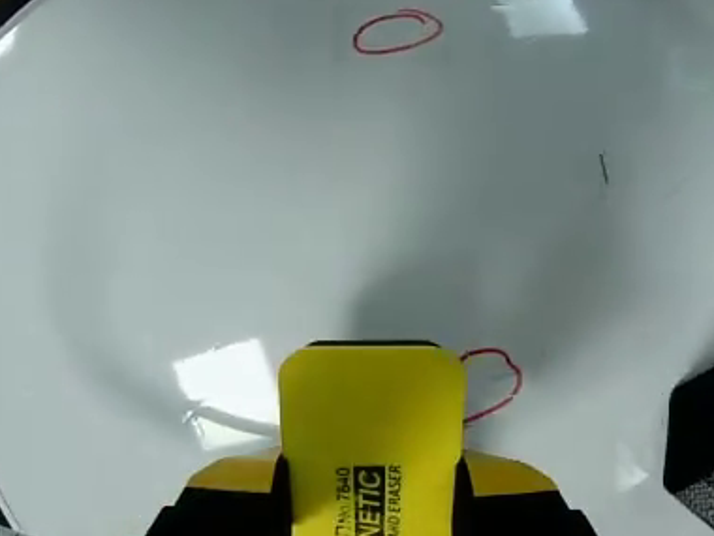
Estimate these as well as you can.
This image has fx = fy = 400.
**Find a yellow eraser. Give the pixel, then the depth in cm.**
x=354, y=425, 9 centimeters

